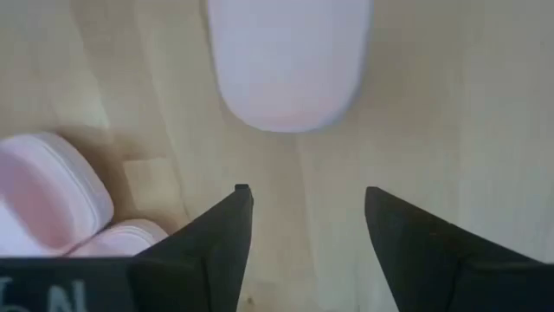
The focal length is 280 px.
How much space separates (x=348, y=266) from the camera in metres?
0.20

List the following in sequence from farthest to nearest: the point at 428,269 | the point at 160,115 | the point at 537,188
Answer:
the point at 160,115 → the point at 537,188 → the point at 428,269

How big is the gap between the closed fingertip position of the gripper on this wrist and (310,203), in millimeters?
87

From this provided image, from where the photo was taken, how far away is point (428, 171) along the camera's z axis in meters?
0.17

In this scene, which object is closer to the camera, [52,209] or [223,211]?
[223,211]

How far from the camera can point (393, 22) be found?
0.488 feet

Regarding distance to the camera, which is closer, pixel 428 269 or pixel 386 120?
pixel 428 269

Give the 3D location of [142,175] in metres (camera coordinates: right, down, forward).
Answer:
(-0.107, 0.016, 0.221)

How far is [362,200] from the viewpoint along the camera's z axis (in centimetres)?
18.4

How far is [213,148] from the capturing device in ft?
0.65

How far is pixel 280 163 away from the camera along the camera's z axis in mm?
190

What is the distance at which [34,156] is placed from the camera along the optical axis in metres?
0.20

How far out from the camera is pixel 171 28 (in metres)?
0.18

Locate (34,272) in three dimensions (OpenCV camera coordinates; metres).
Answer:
(-0.029, 0.014, 0.033)

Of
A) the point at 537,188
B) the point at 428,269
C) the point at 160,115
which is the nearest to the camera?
the point at 428,269

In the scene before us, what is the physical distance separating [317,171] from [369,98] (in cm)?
5.6

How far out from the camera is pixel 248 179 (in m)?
0.20

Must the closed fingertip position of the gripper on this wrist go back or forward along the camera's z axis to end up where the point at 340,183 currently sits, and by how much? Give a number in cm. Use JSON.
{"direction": "forward", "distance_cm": 7.5}

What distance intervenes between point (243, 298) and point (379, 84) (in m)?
0.20

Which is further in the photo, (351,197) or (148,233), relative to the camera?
(148,233)

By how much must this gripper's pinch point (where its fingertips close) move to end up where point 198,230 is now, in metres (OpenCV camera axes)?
(-0.030, 0.000, -0.039)

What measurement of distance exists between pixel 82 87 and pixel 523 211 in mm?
306

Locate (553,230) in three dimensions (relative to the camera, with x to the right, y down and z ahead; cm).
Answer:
(16.1, 4.3, 16.2)

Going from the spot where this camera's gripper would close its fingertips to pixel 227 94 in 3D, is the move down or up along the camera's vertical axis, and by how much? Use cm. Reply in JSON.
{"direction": "up", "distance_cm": 5.8}

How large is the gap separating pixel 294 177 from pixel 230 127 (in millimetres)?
55

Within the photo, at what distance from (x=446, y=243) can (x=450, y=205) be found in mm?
127

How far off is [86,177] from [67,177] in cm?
1.2
